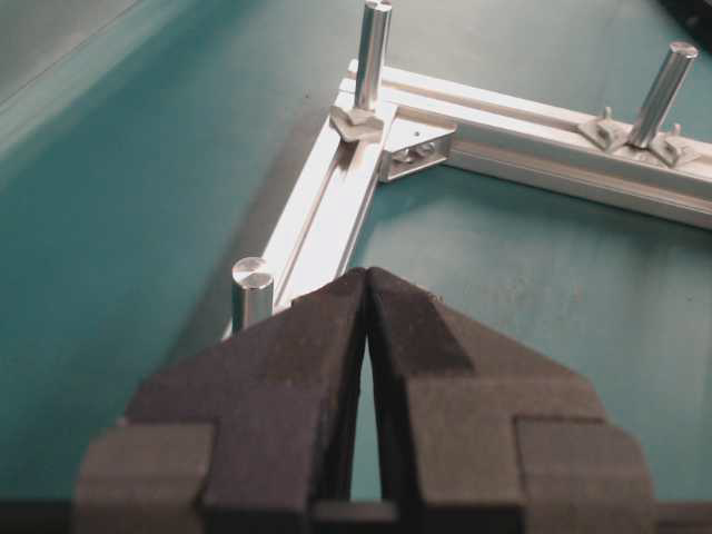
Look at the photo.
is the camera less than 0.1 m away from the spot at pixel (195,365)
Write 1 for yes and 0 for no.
1

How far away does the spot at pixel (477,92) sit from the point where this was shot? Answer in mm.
Depth: 366 mm.

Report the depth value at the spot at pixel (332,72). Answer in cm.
Close to 41.3 cm.

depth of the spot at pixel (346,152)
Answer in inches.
The camera is 12.9 in from the spot at pixel (346,152).

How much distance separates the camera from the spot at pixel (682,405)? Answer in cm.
It's roughly 8.7 cm from the lens.

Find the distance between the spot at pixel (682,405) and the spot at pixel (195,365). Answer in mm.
Roughly 59 mm.

